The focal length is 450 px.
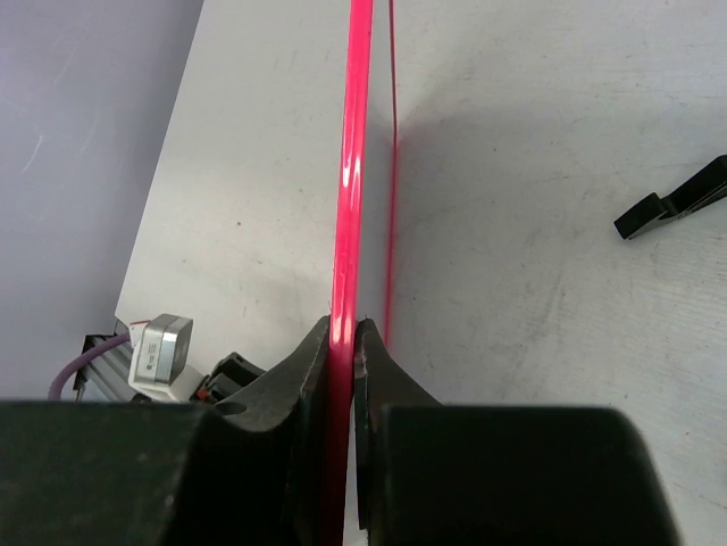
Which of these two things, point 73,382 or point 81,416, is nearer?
point 81,416

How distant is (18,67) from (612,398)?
29.86 inches

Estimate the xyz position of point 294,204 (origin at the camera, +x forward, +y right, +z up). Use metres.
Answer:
(0.483, -0.075, 0.082)

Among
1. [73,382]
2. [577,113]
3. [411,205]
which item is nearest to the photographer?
[577,113]

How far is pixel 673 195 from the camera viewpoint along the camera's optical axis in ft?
0.839

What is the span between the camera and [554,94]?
326mm

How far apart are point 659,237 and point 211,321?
467mm

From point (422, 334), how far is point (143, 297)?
0.481 m

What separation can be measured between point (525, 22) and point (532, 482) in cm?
39.6

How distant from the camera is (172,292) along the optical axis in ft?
2.017

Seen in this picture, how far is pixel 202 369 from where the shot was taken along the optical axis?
0.548m

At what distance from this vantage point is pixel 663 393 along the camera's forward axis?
0.858 ft

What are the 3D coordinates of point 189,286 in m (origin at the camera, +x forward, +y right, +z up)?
(0.591, -0.233, -0.008)

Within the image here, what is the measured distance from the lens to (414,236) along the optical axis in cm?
38.4

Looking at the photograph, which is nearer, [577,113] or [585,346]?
[585,346]

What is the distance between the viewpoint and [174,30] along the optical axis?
69.8cm

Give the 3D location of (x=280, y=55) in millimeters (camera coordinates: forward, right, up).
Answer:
(538, -102, 273)

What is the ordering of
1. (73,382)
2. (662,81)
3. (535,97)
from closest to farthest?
(662,81) → (535,97) → (73,382)

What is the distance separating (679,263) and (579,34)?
0.180 meters

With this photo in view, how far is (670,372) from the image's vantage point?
0.261 m

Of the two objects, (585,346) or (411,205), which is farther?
(411,205)

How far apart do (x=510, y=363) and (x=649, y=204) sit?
0.136m

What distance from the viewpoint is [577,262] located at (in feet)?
0.988
